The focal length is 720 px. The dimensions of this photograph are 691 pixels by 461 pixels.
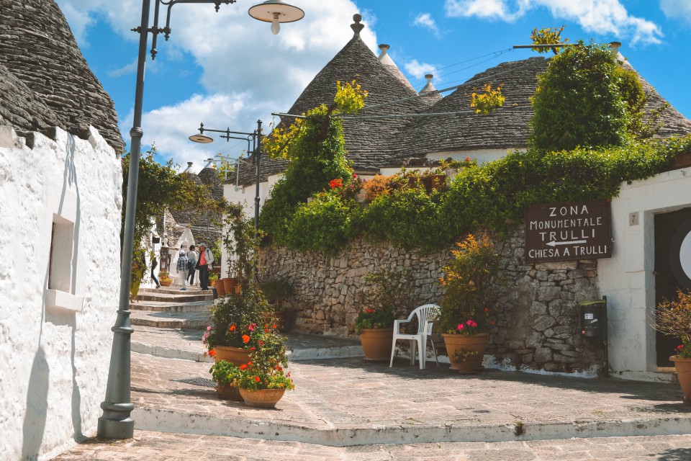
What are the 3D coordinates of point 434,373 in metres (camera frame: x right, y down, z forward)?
(1.34, 2.16, 10.81)

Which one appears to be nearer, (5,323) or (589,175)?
(5,323)

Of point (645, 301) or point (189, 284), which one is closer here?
point (645, 301)

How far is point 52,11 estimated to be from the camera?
7219mm

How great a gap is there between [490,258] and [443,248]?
5.09 feet

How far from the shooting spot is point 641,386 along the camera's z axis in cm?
937

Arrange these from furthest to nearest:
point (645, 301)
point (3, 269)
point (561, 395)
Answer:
point (645, 301) → point (561, 395) → point (3, 269)

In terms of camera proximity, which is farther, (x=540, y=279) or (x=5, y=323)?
(x=540, y=279)

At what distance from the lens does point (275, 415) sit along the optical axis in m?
7.12

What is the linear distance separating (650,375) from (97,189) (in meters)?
7.66

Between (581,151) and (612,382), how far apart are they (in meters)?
3.55

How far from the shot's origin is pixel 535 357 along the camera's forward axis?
10.9 m

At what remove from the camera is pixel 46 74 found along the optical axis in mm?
6504

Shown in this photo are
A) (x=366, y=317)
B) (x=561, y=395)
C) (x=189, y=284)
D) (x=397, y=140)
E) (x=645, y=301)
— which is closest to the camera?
(x=561, y=395)

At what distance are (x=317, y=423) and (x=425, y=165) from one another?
1173 cm

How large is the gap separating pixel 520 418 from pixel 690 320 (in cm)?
235

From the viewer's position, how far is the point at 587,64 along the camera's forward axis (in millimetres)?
12125

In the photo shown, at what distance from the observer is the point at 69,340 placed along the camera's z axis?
5.93 metres

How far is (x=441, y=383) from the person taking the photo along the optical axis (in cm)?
969

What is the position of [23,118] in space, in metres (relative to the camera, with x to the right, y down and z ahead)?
(-2.25, -0.78, 5.01)

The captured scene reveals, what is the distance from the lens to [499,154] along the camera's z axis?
1766 cm

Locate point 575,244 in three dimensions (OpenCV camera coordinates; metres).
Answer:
(3.43, 0.21, 10.69)

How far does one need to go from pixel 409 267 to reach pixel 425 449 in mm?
6894
